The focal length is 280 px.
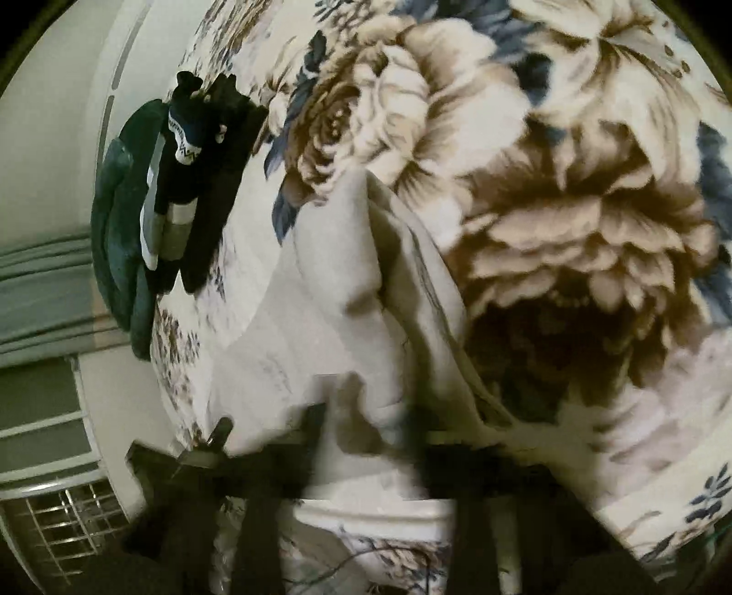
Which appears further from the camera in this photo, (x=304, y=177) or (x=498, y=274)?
(x=304, y=177)

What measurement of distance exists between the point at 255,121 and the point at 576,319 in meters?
0.295

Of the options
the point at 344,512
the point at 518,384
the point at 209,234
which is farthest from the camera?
the point at 209,234

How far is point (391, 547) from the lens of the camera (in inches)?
8.63

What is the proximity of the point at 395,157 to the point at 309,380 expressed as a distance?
0.558ft

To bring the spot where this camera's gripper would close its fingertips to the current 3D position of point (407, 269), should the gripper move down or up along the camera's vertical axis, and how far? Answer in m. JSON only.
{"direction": "up", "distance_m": 0.057}

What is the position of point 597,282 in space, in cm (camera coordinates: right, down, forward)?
(10.2, -1.2, 9.2)

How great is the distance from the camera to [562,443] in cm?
10.9

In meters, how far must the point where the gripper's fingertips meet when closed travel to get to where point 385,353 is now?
0.019

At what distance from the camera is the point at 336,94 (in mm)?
155

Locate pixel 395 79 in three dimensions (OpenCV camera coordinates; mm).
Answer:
(19, -139, 128)

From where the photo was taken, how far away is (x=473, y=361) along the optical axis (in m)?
0.140

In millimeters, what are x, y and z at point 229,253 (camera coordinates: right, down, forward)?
(-151, -63, 288)

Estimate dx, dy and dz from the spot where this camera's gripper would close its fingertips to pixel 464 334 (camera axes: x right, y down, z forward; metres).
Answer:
(0.051, -0.024, 0.009)

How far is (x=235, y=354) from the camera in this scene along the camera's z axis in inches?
12.04

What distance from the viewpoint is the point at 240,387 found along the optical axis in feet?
1.026

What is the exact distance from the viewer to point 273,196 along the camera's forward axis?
8.61 inches

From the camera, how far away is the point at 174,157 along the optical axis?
198mm

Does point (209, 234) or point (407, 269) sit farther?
point (209, 234)

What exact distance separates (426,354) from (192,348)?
0.466 metres

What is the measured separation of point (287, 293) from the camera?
0.712 ft

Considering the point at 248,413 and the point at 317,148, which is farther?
the point at 248,413

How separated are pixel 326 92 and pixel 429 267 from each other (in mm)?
151

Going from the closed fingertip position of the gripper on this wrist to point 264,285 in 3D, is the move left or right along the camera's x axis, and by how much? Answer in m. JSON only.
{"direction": "left", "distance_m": 0.094}

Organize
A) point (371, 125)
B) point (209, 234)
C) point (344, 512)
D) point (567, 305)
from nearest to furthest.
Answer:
point (567, 305)
point (371, 125)
point (344, 512)
point (209, 234)

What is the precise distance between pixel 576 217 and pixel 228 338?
0.363 meters

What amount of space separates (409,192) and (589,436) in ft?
0.538
